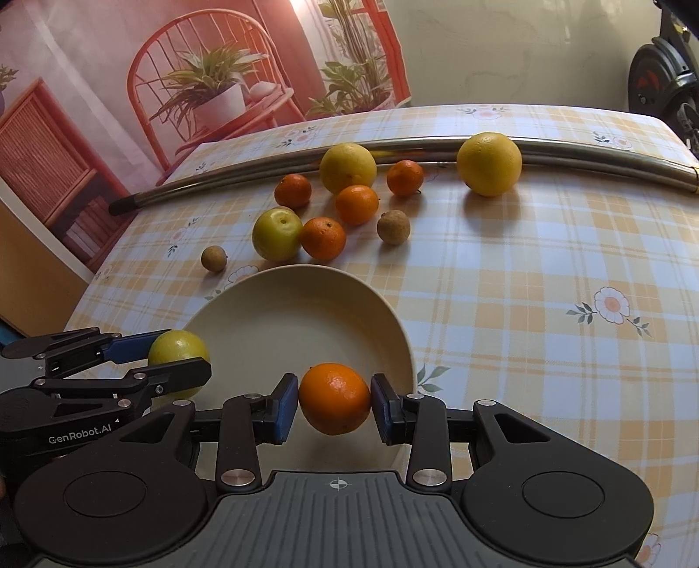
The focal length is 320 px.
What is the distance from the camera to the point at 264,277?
25.5 centimetres

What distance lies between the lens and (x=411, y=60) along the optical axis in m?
1.009

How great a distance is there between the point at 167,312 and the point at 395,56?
114.6 cm

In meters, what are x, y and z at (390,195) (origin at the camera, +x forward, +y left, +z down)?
(0.302, -0.054, -0.107)

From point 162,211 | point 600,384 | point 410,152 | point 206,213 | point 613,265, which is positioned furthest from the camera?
point 162,211

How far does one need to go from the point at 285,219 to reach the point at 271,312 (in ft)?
0.265

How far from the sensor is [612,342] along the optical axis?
0.510 feet

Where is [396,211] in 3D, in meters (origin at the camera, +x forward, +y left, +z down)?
(0.251, -0.049, -0.076)

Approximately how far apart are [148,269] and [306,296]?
26.8 cm

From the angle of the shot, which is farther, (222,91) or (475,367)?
(222,91)

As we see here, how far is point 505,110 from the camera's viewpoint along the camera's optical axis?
0.340 m

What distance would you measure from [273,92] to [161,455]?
0.942m

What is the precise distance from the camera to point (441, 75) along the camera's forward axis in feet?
3.384

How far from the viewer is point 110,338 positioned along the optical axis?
0.193 metres

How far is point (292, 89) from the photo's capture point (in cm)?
78.8

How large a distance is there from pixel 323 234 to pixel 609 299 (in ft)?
0.744

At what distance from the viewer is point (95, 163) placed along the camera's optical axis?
21.51 inches

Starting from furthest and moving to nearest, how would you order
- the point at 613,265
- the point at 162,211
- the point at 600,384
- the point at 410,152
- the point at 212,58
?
the point at 212,58 → the point at 162,211 → the point at 410,152 → the point at 613,265 → the point at 600,384

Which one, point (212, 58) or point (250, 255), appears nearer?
point (250, 255)

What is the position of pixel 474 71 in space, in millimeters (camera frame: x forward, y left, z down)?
(968, -560, -942)

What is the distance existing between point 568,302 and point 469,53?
4.198 ft

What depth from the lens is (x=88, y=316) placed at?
0.388 m

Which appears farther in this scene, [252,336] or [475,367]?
[252,336]
